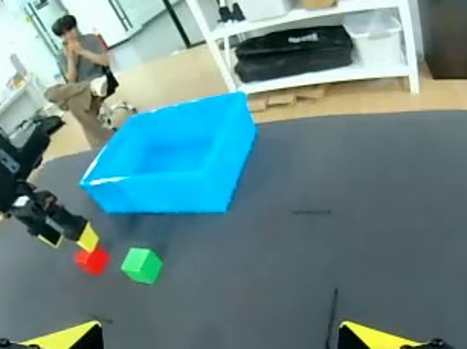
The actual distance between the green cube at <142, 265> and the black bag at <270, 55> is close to 1742 millimeters.
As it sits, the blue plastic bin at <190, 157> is 75 millimeters tall.
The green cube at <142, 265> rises 28 millimeters from the table.
